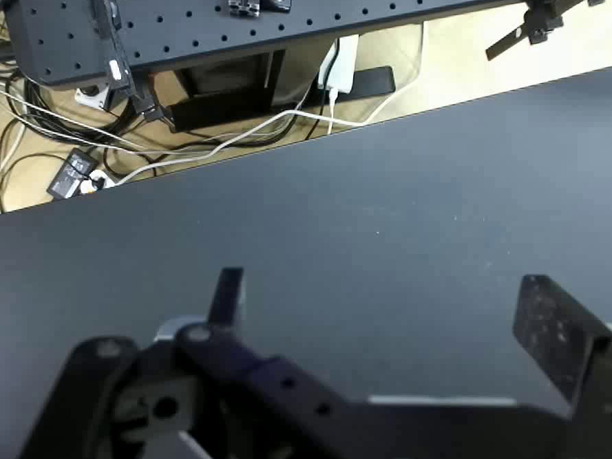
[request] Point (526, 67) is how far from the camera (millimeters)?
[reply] approximately 1466 millimeters
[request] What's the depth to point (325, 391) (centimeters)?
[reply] approximately 9.1 centimeters
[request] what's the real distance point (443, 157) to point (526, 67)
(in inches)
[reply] approximately 40.4 inches
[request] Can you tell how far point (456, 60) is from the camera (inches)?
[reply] approximately 57.2 inches
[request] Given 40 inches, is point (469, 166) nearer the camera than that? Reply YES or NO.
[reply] YES
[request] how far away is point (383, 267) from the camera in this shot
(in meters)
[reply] approximately 0.622 meters
